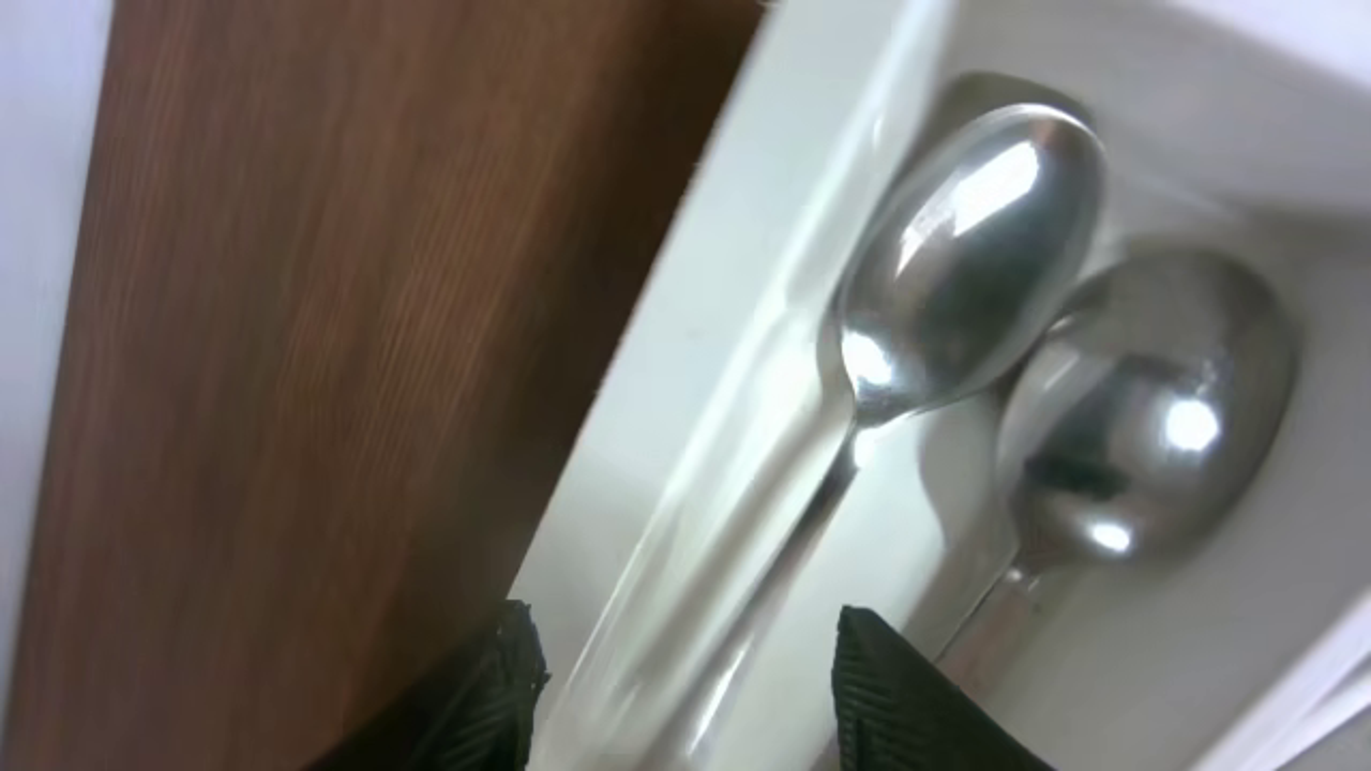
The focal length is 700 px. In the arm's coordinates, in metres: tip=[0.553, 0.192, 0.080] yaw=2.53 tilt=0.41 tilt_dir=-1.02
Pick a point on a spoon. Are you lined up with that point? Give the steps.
Spoon: at (1144, 410)
Going straight down, the gripper lands at: (799, 452)
Error right in the image ≈ 0.064 m
Error up in the image ≈ 0.022 m
Image right, in the arm's axes = (cos(yaw), sin(yaw)) = (cos(2.53), sin(2.53)) = (-0.819, 0.574)
Image up, in the arm's axes = (-sin(yaw), cos(yaw)) = (-0.574, -0.819)
Move = error right × image right + error up × image up = 0.064 × (-0.819, 0.574) + 0.022 × (-0.574, -0.819) = (-0.065, 0.019) m
New position = tip + move = (0.553, 0.192) + (-0.065, 0.019) = (0.488, 0.211) m
Distance to move = √((-0.065)² + 0.019²) = 0.068 m
Lined up (within 0.02 m)? 0.068 ≥ 0.02, so no
